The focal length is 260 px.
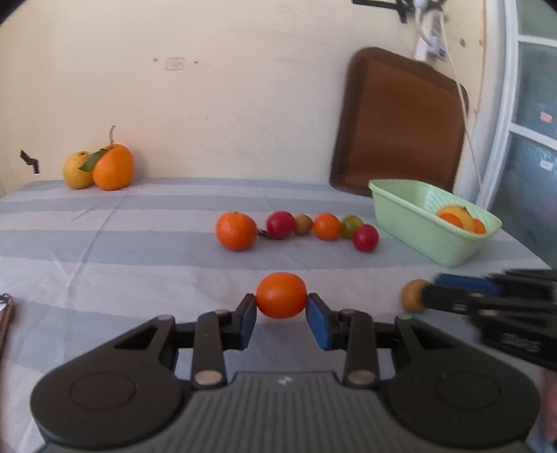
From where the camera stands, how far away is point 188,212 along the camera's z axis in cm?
31.3

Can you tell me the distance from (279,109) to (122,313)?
0.431 metres

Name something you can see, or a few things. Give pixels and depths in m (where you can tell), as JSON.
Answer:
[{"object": "phone", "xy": [5, 314]}, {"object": "green fruit", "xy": [352, 226], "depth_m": 0.284}, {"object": "kiwi", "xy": [304, 224], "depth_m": 0.281}, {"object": "brown cushion", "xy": [400, 122], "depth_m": 0.483}, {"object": "red fruit", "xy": [365, 237], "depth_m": 0.264}, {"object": "yellow fruit", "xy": [77, 171], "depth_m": 0.325}]

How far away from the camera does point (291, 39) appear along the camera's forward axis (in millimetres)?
376

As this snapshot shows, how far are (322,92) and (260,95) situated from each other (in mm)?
121

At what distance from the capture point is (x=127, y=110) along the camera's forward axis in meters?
0.378

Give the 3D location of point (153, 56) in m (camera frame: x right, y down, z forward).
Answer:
(-0.238, -0.330, 0.338)

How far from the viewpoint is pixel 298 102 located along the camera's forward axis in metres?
0.447

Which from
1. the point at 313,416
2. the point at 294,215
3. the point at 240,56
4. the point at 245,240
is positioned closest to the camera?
the point at 313,416

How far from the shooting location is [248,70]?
396 mm

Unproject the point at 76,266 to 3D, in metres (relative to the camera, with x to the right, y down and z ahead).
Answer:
(-0.196, 0.025, 0.186)

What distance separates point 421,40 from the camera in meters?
0.378

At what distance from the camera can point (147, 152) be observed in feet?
1.412

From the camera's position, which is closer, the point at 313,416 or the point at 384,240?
the point at 313,416

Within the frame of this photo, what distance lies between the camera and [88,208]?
28.8cm

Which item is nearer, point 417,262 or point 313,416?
point 313,416

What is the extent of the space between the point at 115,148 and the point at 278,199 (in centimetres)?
29.2

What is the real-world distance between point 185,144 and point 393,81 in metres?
0.435
